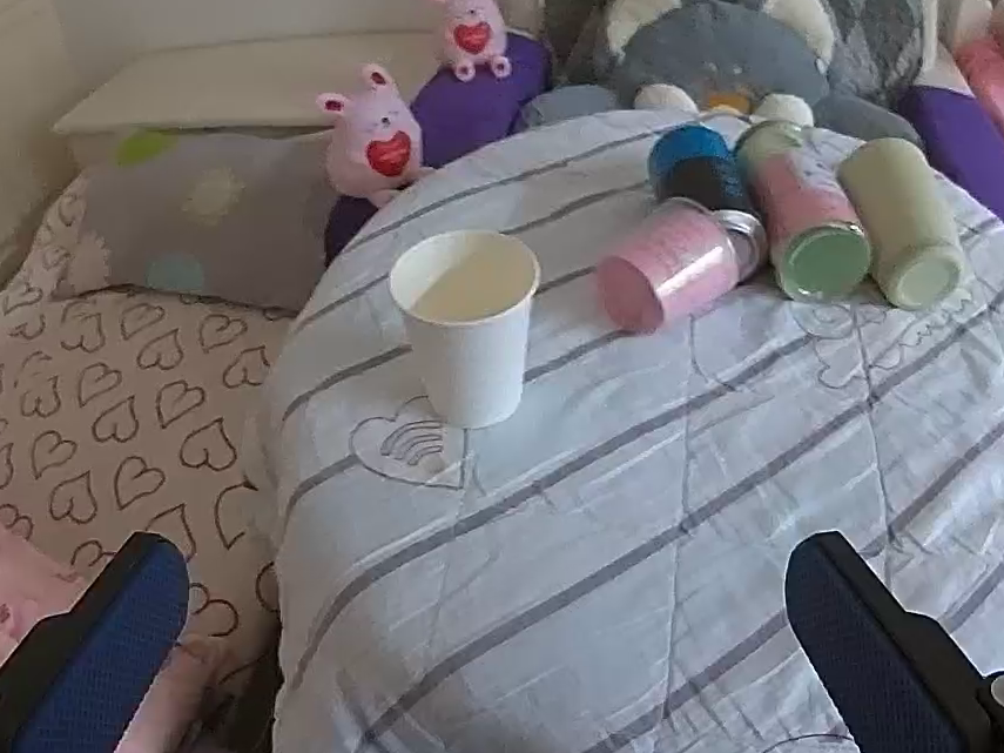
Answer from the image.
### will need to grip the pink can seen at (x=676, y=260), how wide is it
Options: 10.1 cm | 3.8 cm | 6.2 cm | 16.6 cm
6.2 cm

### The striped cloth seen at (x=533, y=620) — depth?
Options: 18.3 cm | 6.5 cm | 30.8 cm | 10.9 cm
30.8 cm

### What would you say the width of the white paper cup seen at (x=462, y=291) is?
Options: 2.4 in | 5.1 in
2.4 in

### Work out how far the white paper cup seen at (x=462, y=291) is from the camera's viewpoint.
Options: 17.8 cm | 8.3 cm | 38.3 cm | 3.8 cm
38.3 cm

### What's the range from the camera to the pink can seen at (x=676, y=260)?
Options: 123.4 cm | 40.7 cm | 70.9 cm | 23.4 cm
40.7 cm

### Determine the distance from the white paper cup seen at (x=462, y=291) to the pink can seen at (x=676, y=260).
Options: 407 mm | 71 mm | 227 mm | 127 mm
127 mm

